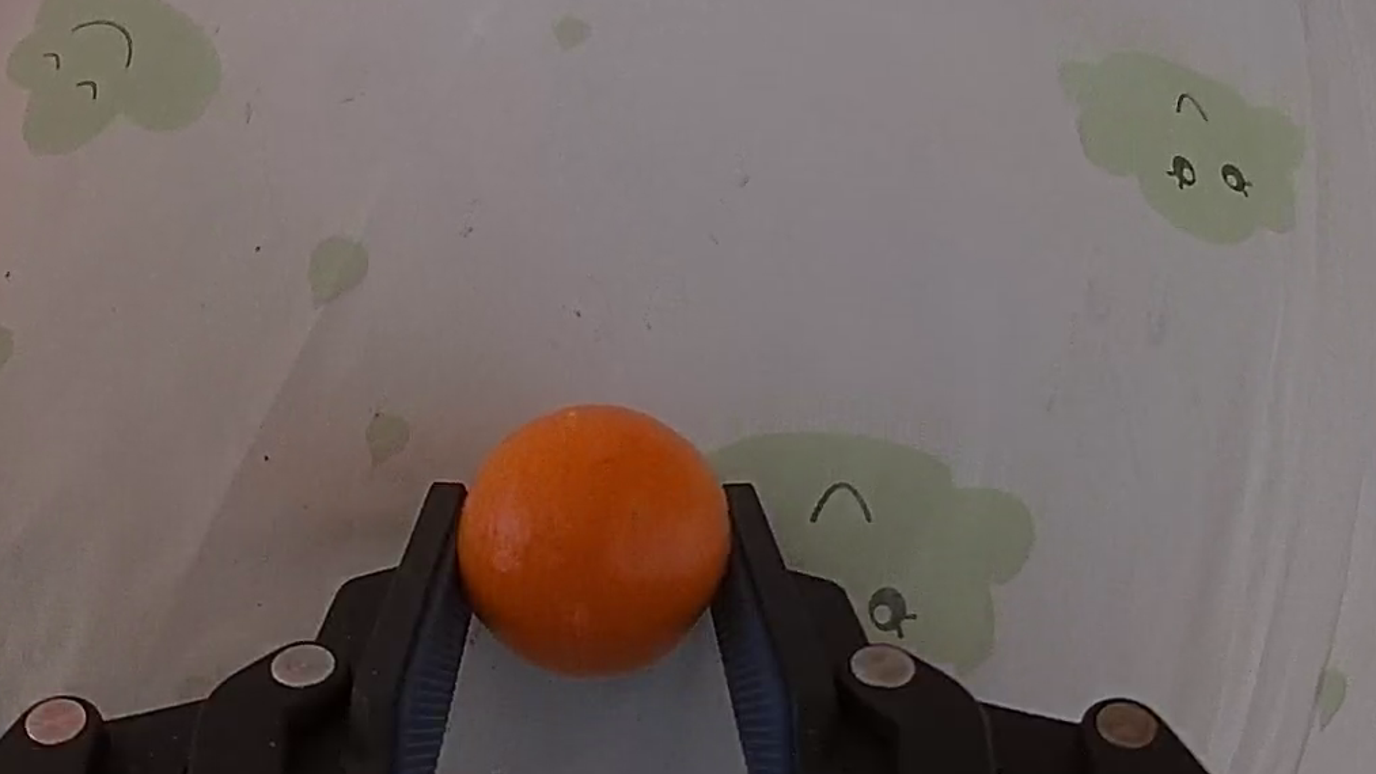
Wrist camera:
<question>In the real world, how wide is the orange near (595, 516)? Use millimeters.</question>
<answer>33 mm or so.</answer>
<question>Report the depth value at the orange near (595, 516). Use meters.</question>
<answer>About 0.095 m.</answer>
